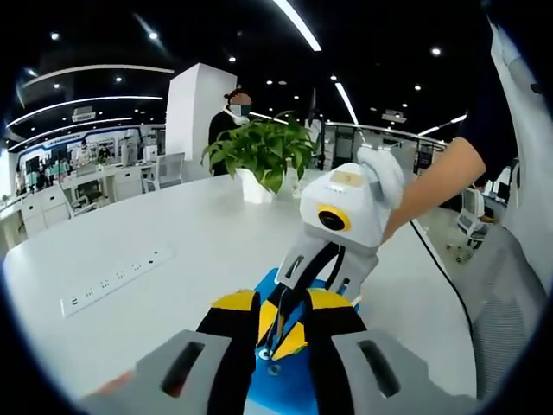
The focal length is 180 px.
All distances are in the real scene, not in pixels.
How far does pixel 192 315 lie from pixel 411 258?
1.510 feet

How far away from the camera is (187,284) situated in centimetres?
25.4

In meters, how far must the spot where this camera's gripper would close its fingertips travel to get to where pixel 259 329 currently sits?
0.063

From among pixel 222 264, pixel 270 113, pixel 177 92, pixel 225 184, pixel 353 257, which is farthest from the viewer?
pixel 270 113

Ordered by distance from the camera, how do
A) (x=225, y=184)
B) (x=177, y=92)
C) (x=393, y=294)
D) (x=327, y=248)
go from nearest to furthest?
(x=327, y=248) < (x=393, y=294) < (x=225, y=184) < (x=177, y=92)

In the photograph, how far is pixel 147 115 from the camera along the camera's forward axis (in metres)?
3.999

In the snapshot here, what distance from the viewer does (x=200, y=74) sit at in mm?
2343

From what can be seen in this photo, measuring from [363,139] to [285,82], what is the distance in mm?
2965

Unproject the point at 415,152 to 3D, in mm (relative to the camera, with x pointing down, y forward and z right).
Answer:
(-1784, 4472, 4300)

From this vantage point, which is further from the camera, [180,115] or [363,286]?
[180,115]

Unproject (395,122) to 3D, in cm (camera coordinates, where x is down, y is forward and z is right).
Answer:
(-273.7, 449.8, 365.0)

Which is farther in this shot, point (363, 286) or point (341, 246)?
point (363, 286)

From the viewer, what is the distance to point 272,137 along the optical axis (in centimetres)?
54.0

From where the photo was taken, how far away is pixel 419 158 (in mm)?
4430

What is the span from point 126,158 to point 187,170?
1176 millimetres

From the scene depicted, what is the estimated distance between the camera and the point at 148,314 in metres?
0.176

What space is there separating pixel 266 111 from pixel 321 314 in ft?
19.043

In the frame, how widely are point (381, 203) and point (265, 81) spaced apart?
4.540 meters

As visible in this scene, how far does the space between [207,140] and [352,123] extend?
434.1 centimetres

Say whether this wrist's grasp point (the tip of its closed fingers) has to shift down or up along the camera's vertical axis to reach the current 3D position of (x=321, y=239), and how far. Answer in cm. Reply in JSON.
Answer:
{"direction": "up", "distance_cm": 2.7}

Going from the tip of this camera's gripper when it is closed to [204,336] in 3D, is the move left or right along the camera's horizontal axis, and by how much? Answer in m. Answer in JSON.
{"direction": "left", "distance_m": 0.033}

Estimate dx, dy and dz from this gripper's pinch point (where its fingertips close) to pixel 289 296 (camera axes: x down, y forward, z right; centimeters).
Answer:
(2.3, 4.2, 0.5)

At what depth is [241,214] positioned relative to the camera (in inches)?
22.18

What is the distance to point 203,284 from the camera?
0.262 meters

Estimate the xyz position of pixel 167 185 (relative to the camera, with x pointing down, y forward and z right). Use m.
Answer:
(-0.309, 2.101, -1.516)

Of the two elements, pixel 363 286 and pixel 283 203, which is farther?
pixel 283 203

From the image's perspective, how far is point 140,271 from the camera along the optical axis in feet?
0.843
